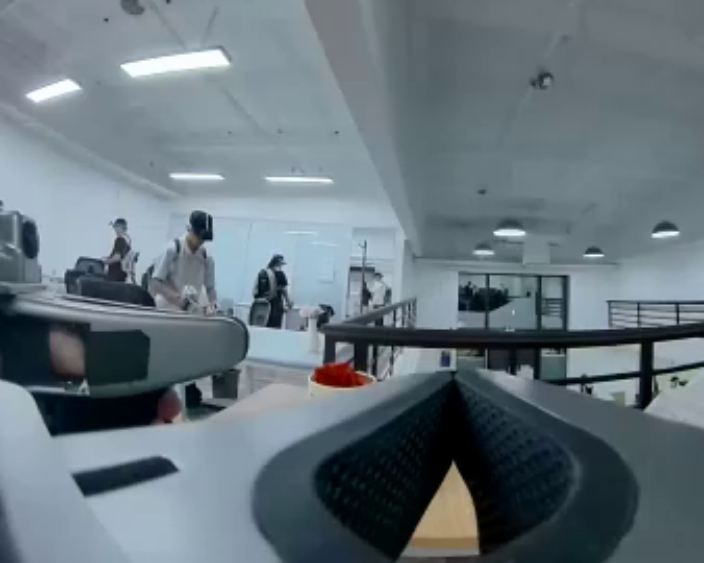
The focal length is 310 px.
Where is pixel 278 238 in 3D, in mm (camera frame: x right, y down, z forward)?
(-1436, -793, 6282)

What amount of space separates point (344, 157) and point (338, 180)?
55.3 cm

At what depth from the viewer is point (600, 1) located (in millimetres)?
1308

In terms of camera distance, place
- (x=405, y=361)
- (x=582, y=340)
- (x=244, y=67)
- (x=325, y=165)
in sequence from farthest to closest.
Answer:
1. (x=325, y=165)
2. (x=405, y=361)
3. (x=244, y=67)
4. (x=582, y=340)

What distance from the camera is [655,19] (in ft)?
3.932

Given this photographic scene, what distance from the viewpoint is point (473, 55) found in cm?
237.9

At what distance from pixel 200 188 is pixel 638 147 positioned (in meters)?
8.060

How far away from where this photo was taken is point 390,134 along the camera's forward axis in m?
1.890

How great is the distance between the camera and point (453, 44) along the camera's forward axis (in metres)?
2.332

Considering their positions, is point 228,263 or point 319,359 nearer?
point 319,359

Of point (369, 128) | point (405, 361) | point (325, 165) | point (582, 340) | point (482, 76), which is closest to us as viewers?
point (582, 340)

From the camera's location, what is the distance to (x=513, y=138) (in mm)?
3569

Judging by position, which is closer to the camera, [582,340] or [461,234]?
[582,340]

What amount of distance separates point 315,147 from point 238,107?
1.481m

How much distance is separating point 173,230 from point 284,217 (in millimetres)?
2399

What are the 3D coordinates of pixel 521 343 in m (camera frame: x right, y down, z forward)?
(0.728, 0.301, 1.267)

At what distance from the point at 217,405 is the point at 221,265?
5479mm

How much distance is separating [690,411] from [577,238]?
20.134 feet

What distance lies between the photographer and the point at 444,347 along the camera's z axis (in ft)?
4.484

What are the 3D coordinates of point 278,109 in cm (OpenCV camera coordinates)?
(-121.5, -245.3, 438.1)

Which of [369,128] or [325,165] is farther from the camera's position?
[325,165]

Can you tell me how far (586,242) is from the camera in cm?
551.7

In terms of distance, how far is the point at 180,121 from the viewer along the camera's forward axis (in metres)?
4.995
